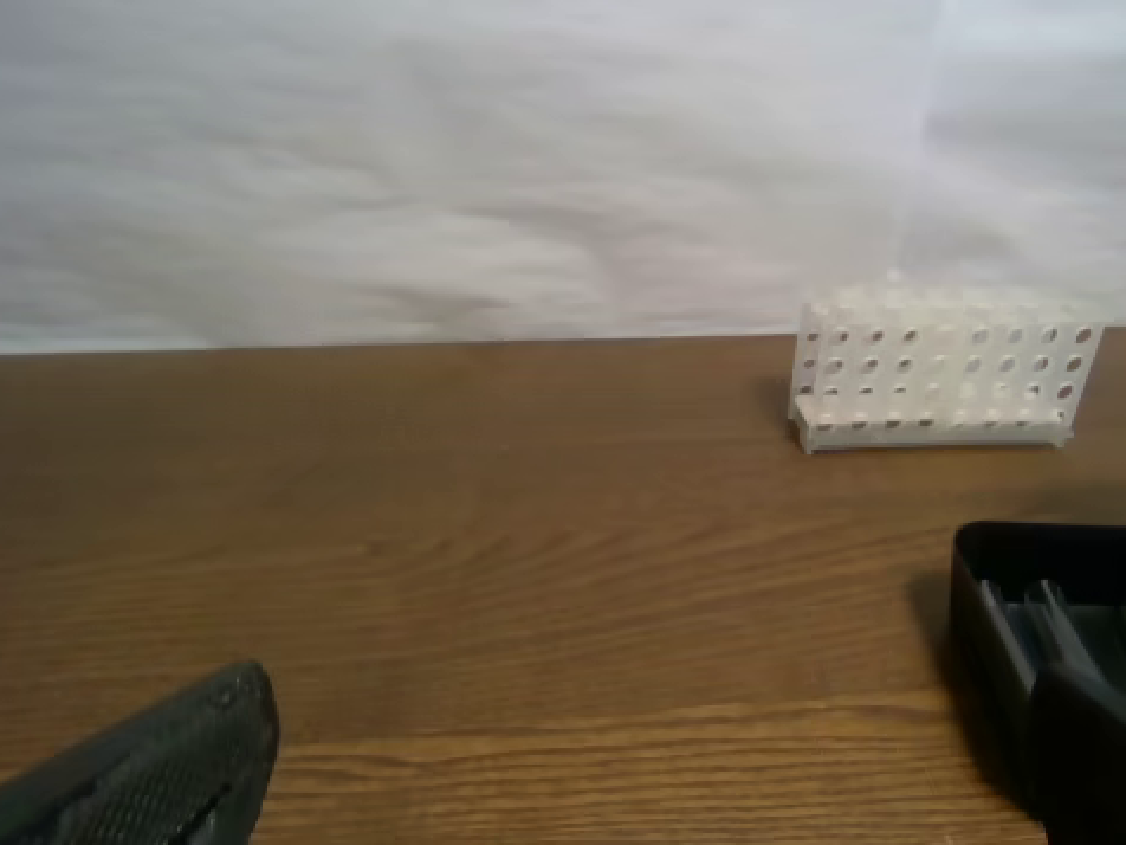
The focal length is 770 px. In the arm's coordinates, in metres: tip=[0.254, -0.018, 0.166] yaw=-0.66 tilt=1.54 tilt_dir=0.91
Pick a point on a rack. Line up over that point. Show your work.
Rack: pixel (942, 375)
Spot straight below the gripper: below the picture
Error right in the picture ≈ 0.166 m
Error up in the picture ≈ 0.380 m
Picture right, in the arm's axes = (cos(yaw), sin(yaw)) = (cos(-0.66), sin(-0.66)) = (0.790, -0.613)
Picture up, in the arm's axes = (-sin(yaw), cos(yaw)) = (0.613, 0.790)
Move = error right * picture right + error up * picture up = 0.166 * (0.790, -0.613) + 0.380 * (0.613, 0.790) = (0.364, 0.198) m
New position = tip + move = (0.254, -0.018) + (0.364, 0.198) = (0.618, 0.180) m
Distance to move = sqrt(0.364^2 + 0.198^2) = 0.414 m
Lined up to begin with (within 0.02 m)? 0.414 >= 0.02, so no
